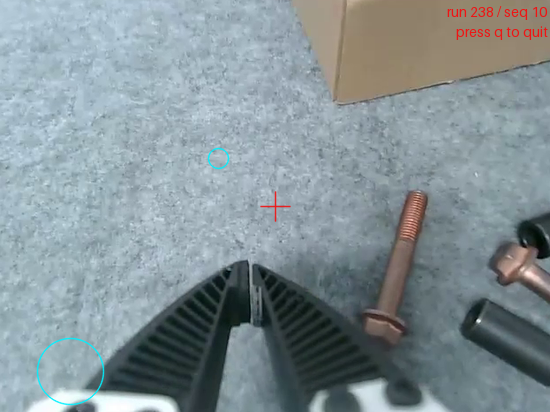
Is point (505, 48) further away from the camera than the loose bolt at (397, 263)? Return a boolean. True
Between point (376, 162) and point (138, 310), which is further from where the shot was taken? point (376, 162)
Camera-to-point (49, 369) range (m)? 0.168
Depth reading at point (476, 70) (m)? 0.222
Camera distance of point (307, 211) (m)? 0.195
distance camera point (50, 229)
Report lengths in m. 0.197
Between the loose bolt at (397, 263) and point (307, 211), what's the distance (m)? 0.049
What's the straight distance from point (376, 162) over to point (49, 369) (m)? 0.177
